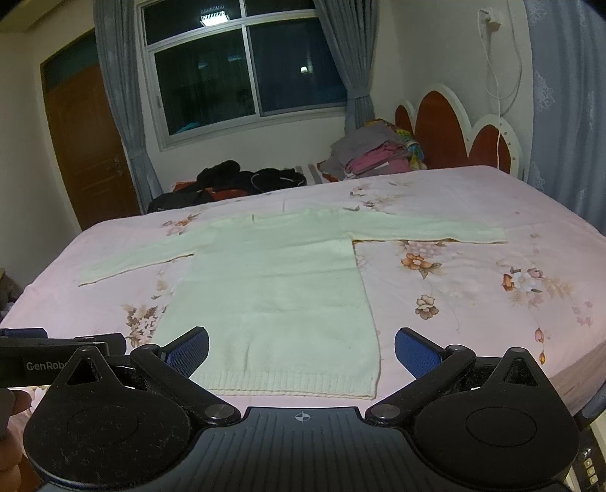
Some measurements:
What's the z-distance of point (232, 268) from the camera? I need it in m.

approx. 0.590 metres

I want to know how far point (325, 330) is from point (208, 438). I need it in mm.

approx. 379 millimetres

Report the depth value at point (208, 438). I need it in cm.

approx. 4.7 centimetres

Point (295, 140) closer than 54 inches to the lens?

no

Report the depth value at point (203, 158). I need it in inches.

approx. 86.6 inches

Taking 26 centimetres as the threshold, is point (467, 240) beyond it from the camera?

yes

